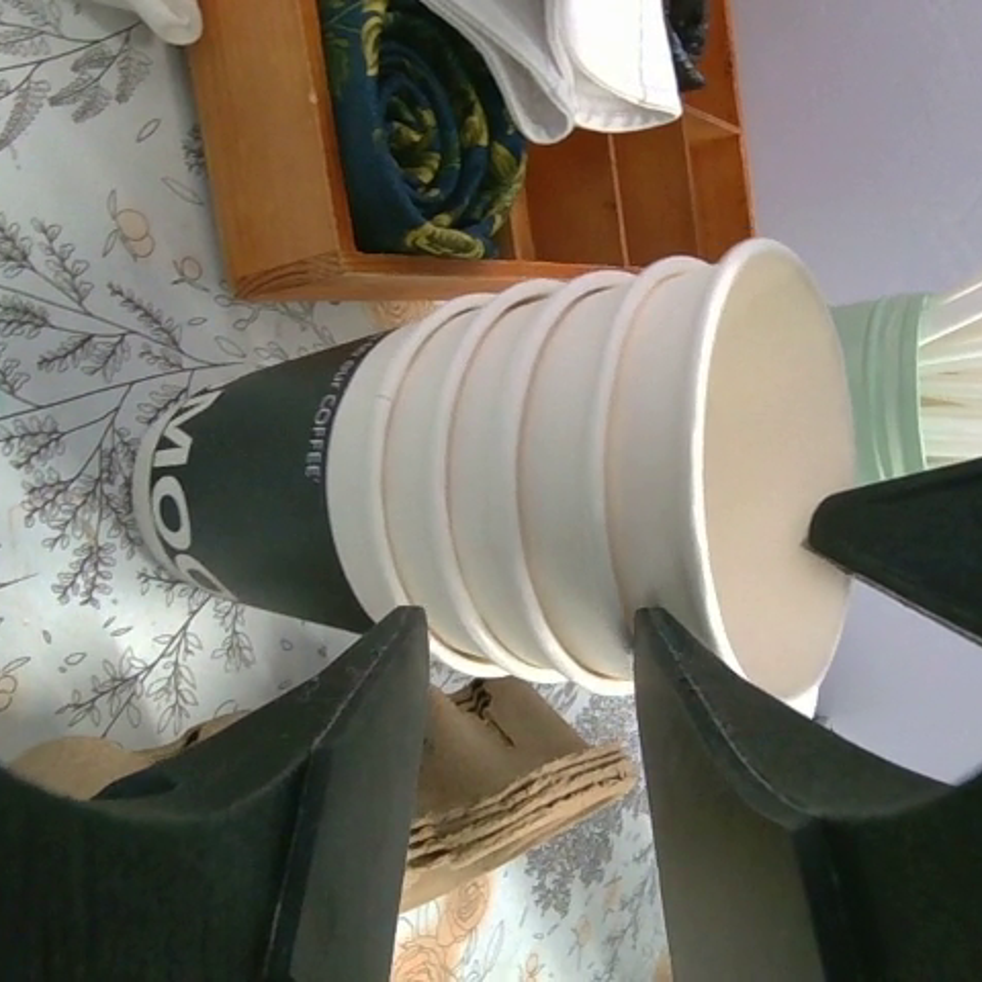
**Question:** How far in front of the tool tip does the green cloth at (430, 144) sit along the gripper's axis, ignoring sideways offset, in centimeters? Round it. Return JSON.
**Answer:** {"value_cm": 19}

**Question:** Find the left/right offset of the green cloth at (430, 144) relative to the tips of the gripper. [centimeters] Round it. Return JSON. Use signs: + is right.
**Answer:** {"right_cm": -4}

